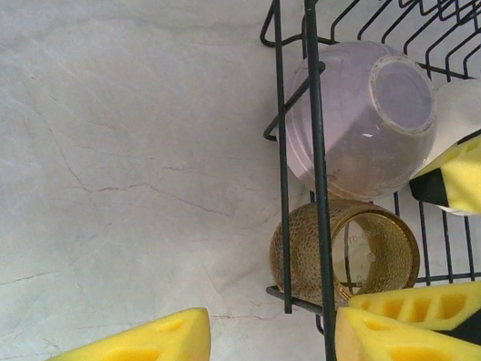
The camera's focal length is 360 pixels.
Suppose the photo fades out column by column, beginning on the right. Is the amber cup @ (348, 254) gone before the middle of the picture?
yes

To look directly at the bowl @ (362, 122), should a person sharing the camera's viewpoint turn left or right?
right

